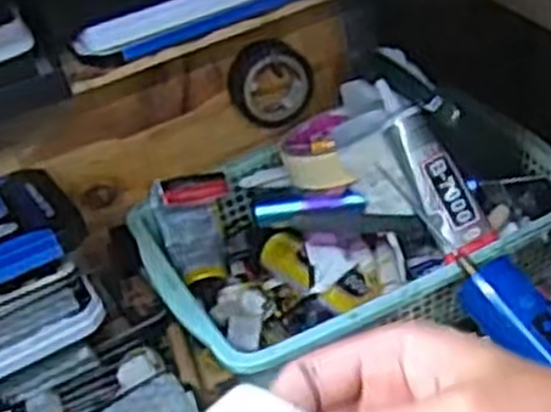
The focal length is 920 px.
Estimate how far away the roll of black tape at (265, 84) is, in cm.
62.9
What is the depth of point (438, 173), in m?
0.58
